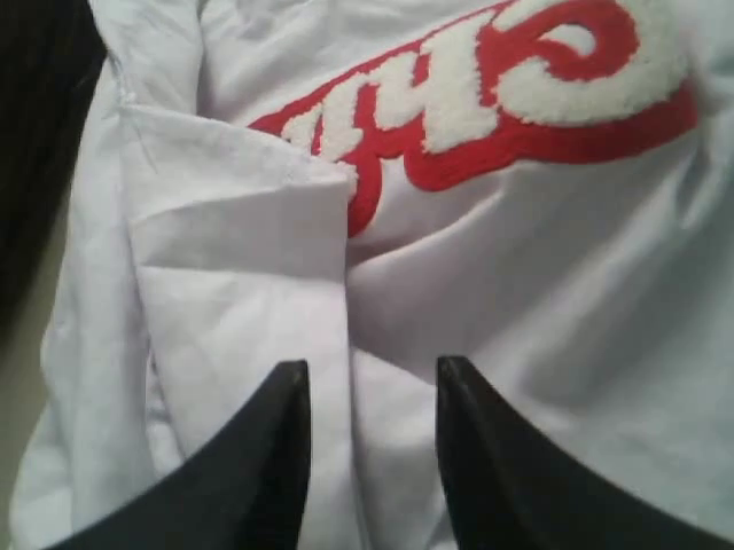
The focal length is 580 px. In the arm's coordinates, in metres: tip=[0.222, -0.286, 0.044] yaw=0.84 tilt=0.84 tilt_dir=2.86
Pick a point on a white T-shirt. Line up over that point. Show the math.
White T-shirt: pixel (368, 189)
Spot straight below the gripper: (439, 432)
Offset right in the picture ~ -0.022 m
Offset up in the picture ~ 0.077 m
Picture right, in the arm's axes = (cos(yaw), sin(yaw)) = (cos(0.84), sin(0.84)) = (0.667, 0.745)
Picture up, in the arm's axes = (-sin(yaw), cos(yaw)) = (-0.745, 0.667)
Move = offset right * picture right + offset up * picture up = -0.022 * (0.667, 0.745) + 0.077 * (-0.745, 0.667) = (-0.072, 0.035) m
Target = tip + move = (0.222, -0.286) + (-0.072, 0.035) = (0.150, -0.251) m
Length of the move = sqrt((-0.072)**2 + 0.035**2) = 0.080 m
Lined up already (within 0.02 m)? 0.080 >= 0.02, so no
